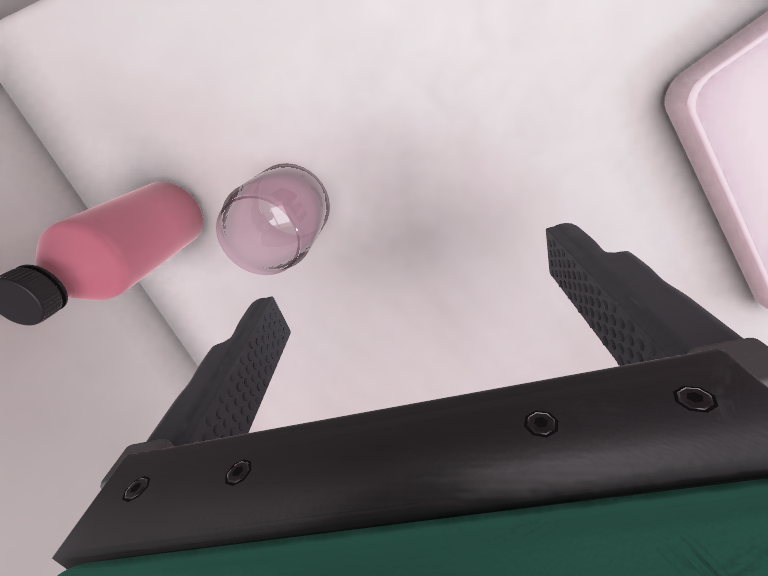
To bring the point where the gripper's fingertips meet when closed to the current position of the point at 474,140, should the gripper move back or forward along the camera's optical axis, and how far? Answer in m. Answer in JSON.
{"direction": "forward", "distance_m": 0.108}

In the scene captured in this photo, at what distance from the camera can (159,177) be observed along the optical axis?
0.291 meters

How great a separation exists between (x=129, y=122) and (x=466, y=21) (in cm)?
24.4

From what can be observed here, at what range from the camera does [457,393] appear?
0.381 meters

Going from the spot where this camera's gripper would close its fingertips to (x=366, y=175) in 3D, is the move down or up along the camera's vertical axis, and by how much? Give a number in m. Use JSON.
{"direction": "up", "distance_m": 0.083}

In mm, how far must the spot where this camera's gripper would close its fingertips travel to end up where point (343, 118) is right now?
163

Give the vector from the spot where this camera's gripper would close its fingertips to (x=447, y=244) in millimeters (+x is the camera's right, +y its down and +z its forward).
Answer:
(42, -34, 148)

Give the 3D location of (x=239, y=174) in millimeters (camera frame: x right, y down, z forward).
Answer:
(-111, -87, 285)

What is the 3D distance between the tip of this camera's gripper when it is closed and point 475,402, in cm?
9.3

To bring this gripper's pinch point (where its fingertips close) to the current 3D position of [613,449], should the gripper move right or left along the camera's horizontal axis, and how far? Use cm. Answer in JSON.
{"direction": "right", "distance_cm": 2.1}

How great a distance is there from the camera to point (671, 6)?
217 mm

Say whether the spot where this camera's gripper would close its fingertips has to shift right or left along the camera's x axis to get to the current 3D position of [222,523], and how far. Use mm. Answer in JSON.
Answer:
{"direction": "left", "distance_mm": 34}

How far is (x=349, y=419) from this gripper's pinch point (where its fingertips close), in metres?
0.090

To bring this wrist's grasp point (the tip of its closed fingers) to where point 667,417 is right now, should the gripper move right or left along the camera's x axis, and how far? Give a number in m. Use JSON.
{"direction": "right", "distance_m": 0.029}

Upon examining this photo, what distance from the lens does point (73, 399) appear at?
266 millimetres

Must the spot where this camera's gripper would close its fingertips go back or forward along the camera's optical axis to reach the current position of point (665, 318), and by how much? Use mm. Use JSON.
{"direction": "back", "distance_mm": 70}

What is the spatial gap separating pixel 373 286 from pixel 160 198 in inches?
6.83

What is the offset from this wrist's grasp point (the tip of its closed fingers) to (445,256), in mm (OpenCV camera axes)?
(41, -24, 154)

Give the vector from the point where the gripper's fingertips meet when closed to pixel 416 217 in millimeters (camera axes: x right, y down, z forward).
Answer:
(16, -54, 139)

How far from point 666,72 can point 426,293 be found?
218mm
